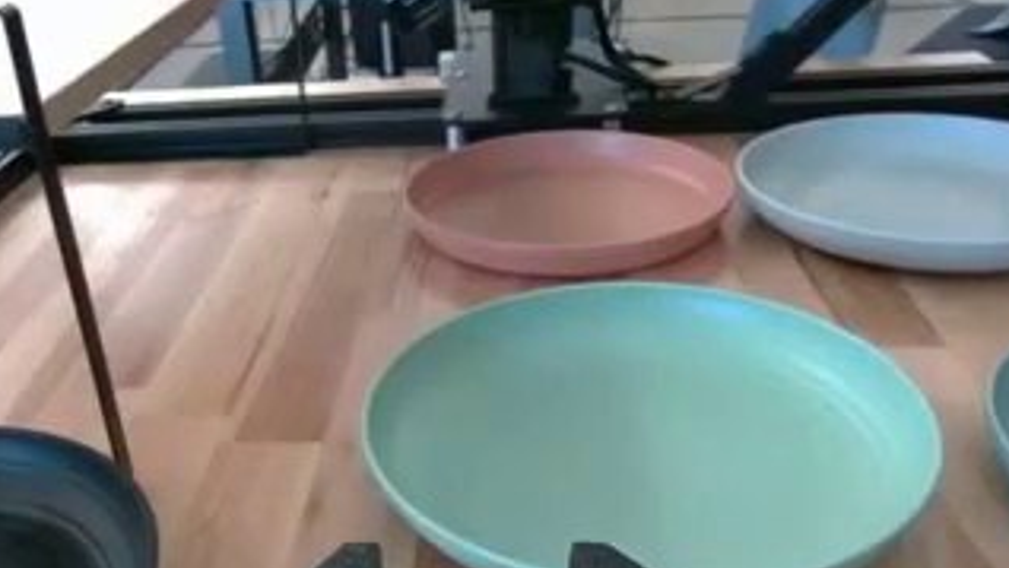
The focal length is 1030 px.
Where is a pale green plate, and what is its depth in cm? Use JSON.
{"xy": [664, 420], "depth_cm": 41.4}
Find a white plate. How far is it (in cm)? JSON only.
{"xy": [905, 191], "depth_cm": 58.7}
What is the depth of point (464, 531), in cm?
35.7
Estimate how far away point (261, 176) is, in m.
0.711
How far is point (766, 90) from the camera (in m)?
0.691
